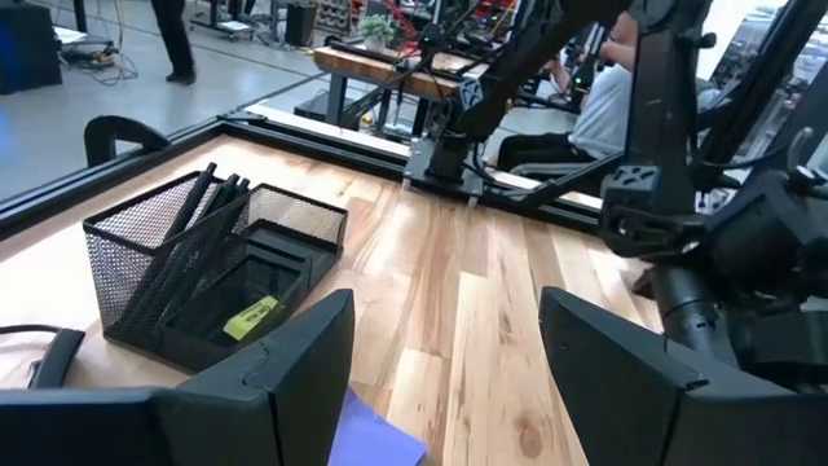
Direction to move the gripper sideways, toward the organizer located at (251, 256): left.
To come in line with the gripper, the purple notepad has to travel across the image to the right.
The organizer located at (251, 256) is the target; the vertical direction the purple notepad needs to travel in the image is up.
